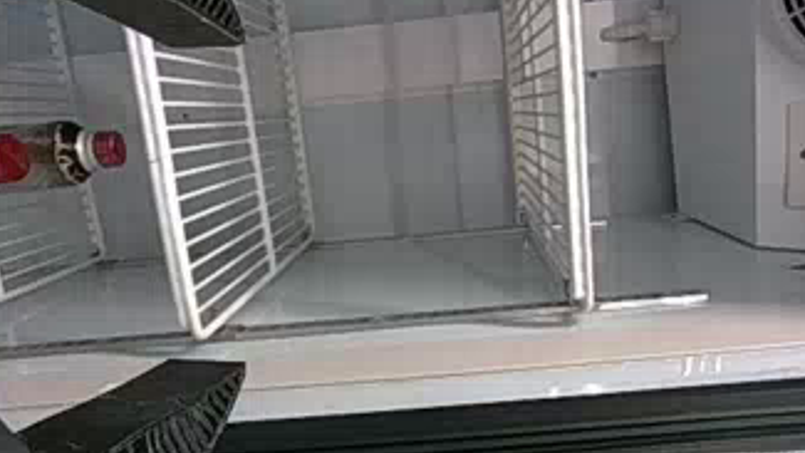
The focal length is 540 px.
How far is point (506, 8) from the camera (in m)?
0.65
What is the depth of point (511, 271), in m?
0.53
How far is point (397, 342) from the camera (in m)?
0.39
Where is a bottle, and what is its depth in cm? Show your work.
Pixel: (48, 157)
Edge pixels: (55, 122), (61, 186)
Size in the image = √((61 - 55)² + (186 - 122)²) = 64 px
Actual size ≈ 6.3 cm
Distance from the camera = focal length × actual size / size in the image = 540 × 6.3 / 64 = 53.2 cm
